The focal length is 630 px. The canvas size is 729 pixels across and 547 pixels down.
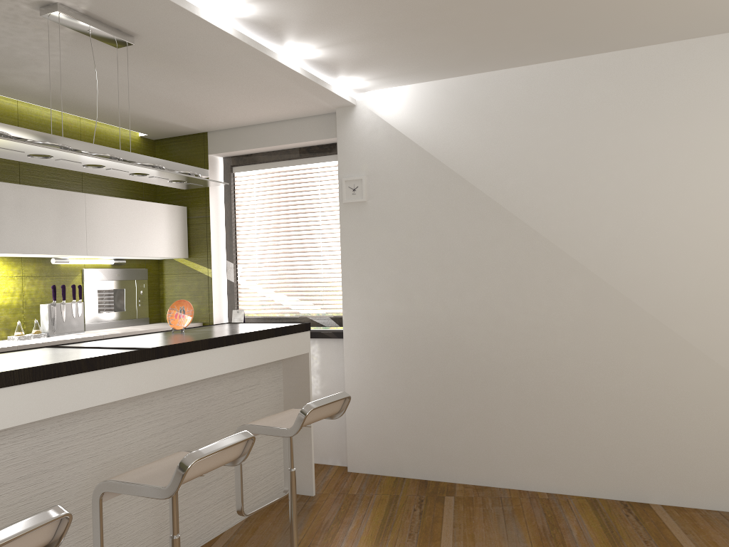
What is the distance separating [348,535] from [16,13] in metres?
3.08

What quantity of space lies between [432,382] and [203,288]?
6.99ft

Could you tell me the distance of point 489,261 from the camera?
13.7 ft

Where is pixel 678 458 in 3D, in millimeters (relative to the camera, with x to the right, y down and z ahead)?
(1862, 1095, 3741)

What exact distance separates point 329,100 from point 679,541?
11.2 feet

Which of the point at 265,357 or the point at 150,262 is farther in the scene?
the point at 150,262

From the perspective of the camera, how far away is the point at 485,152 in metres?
4.19

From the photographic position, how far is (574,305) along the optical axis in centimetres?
397

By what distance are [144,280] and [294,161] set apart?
5.27ft

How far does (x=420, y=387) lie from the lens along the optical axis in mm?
4392

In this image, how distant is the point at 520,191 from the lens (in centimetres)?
410

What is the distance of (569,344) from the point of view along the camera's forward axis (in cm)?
399

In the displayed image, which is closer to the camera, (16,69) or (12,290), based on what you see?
(16,69)

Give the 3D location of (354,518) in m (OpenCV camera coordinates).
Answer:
(-0.06, 1.44, 3.73)

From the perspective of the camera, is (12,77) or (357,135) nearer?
(12,77)

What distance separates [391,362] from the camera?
176 inches

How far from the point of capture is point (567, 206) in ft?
13.1

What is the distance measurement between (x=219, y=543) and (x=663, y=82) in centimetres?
367

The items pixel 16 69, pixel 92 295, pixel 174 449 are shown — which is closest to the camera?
pixel 174 449

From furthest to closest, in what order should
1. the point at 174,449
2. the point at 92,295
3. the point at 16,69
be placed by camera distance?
the point at 92,295
the point at 16,69
the point at 174,449

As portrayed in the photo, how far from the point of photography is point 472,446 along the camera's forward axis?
167 inches

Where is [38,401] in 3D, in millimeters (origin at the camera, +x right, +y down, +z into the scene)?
(-1185, 464, 2291)

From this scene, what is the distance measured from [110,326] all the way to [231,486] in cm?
194
